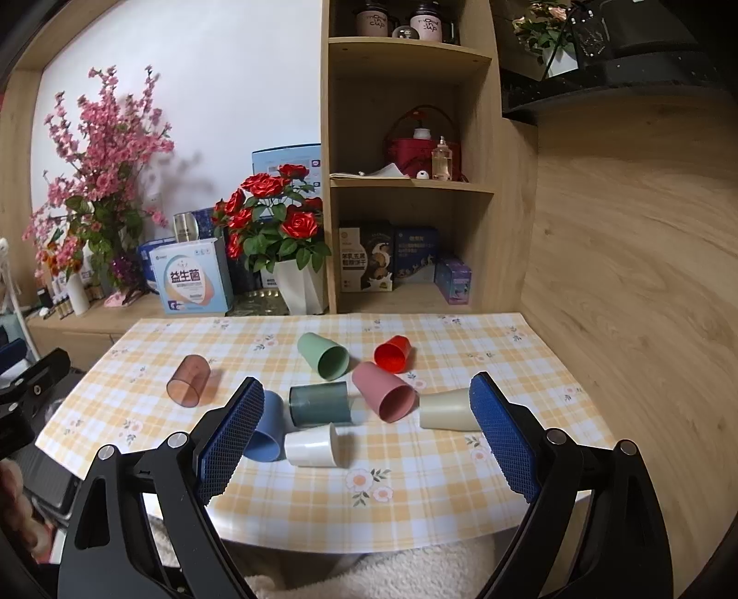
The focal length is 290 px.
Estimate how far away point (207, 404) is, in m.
0.46
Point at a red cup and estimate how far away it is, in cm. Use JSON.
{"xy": [390, 356], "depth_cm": 57.1}
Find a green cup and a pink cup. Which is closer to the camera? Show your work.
Green cup: at (324, 365), depth ≈ 55.5 cm
Pink cup: at (380, 383), depth ≈ 43.1 cm
Compare the depths: 43.1 < 55.5
Closer: pink cup
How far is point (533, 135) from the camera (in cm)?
54.4
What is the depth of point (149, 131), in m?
0.77
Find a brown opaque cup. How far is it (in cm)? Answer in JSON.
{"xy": [188, 381], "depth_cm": 42.4}
